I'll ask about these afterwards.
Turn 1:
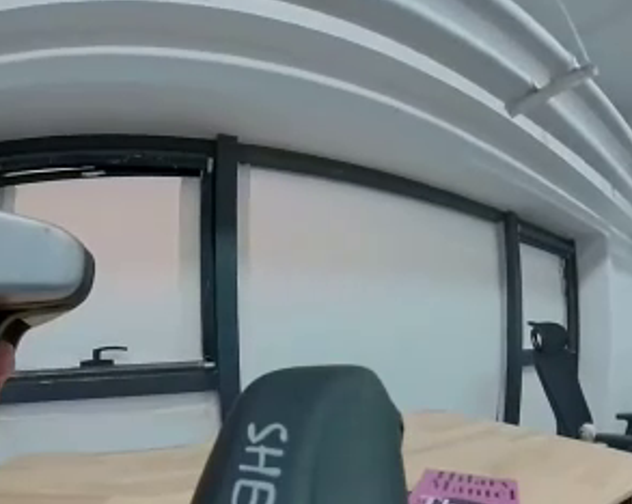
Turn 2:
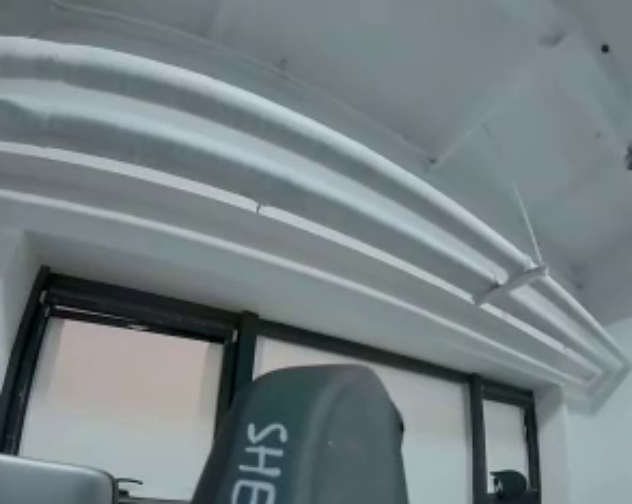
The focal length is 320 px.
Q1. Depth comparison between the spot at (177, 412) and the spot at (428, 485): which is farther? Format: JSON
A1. {"answer": "spot at (428, 485)"}

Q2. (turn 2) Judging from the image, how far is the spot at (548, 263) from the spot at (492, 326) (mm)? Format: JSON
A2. {"answer_mm": 1742}

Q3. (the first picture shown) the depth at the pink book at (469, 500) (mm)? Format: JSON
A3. {"answer_mm": 353}

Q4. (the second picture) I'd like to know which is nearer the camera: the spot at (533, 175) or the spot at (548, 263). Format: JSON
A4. {"answer": "spot at (533, 175)"}

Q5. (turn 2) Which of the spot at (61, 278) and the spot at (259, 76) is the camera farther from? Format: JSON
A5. {"answer": "spot at (259, 76)"}

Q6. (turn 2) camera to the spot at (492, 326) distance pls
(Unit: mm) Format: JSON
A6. {"answer_mm": 1993}

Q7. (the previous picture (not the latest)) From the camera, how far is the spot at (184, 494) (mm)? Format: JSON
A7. {"answer_mm": 426}

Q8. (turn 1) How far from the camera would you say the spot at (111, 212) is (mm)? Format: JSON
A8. {"answer_mm": 1133}

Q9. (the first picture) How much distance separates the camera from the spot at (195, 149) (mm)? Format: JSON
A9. {"answer_mm": 1262}

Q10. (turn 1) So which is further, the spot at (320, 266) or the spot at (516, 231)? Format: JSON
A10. {"answer": "spot at (516, 231)"}

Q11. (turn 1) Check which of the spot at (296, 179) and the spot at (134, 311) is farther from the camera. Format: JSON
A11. {"answer": "spot at (296, 179)"}

